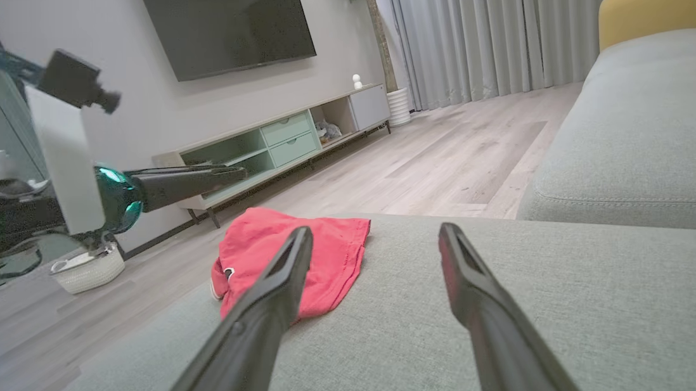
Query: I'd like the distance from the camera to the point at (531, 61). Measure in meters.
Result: I'd estimate 2.98 m.
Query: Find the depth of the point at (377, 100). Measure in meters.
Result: The camera is 2.90 m from the point at (377, 100).
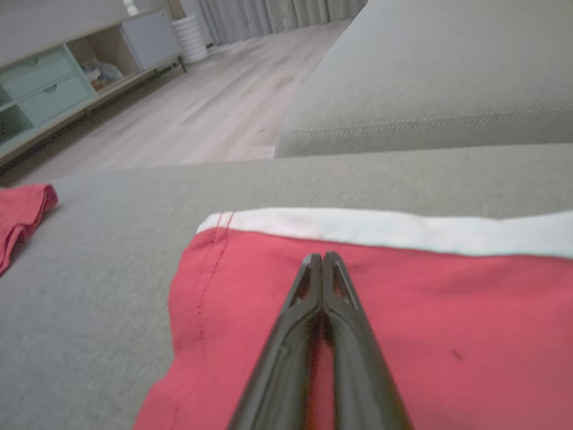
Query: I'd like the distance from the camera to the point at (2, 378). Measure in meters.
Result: I'd estimate 0.15 m.
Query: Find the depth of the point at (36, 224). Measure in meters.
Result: The camera is 0.29 m from the point at (36, 224).
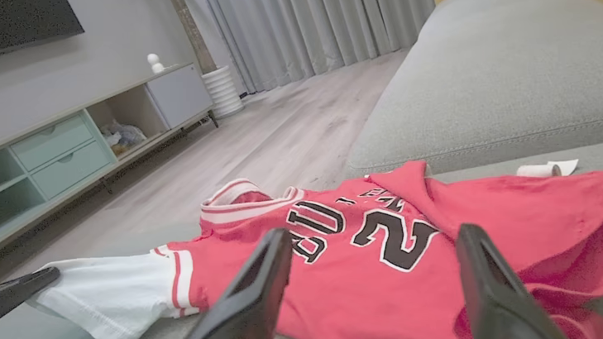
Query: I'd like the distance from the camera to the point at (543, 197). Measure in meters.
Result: I'd estimate 0.25 m.
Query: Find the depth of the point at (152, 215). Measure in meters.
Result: The camera is 1.89 m from the point at (152, 215).
